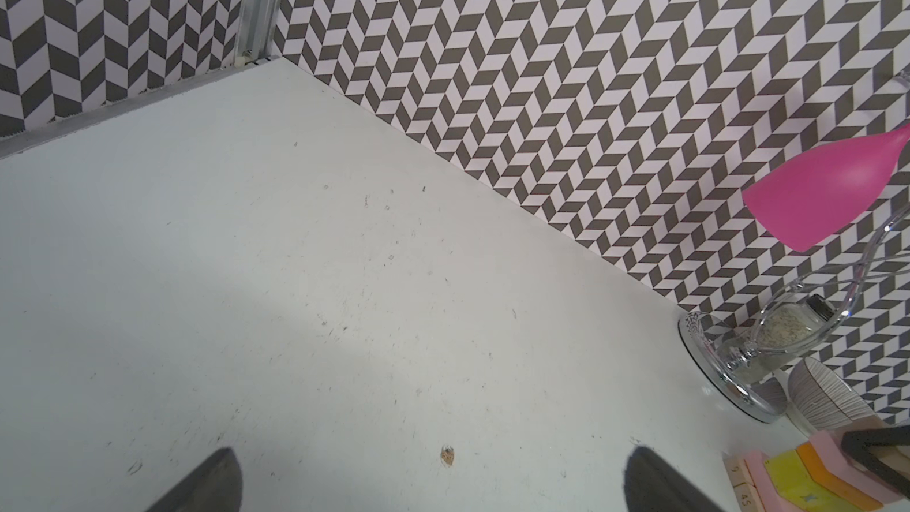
The Euclidean distance from the gripper fingertips to the tower is 429 mm.
